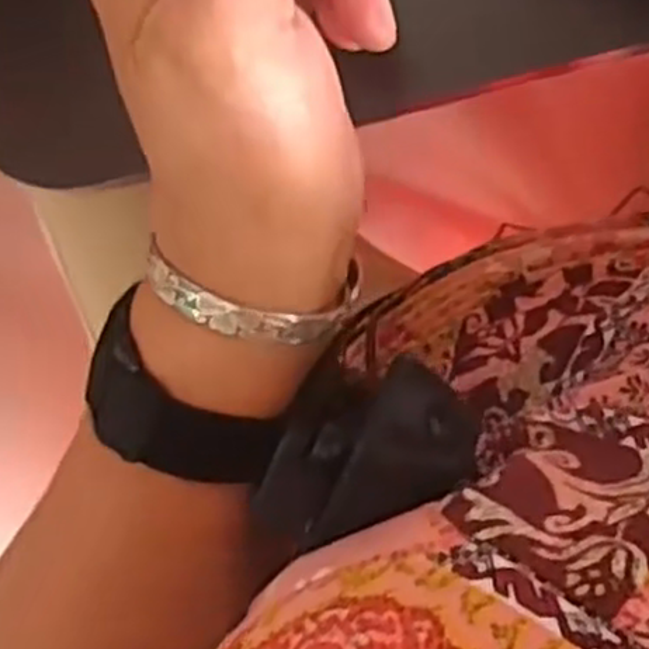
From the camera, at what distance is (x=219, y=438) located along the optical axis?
0.246 meters

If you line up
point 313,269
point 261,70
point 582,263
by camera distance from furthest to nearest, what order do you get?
point 582,263
point 313,269
point 261,70

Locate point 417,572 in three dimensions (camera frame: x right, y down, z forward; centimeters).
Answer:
(2.0, 5.0, 20.5)

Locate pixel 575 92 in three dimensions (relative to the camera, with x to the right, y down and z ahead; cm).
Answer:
(26.7, -24.7, 97.6)

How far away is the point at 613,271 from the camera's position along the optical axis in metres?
0.337

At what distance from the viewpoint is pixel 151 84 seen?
20.1cm

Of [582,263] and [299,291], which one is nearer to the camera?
[299,291]

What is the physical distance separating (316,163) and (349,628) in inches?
3.76

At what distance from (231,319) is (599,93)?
849 millimetres

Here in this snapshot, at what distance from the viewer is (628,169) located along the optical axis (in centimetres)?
99.8

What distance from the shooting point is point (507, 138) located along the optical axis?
38.74 inches

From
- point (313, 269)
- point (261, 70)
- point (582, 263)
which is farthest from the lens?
point (582, 263)

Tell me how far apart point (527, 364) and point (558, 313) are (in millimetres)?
25

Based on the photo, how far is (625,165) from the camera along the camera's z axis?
3.268 ft

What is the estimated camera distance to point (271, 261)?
8.71 inches

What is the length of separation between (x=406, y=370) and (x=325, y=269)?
35mm

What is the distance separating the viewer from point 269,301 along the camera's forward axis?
22.8cm

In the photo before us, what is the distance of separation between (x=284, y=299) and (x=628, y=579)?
0.316ft

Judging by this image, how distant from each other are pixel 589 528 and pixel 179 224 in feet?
0.374

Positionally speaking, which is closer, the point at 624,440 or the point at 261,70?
the point at 261,70

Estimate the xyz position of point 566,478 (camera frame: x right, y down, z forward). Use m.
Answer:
(0.060, 0.037, 0.238)

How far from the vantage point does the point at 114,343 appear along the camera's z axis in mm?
247

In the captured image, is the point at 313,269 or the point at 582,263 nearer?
the point at 313,269
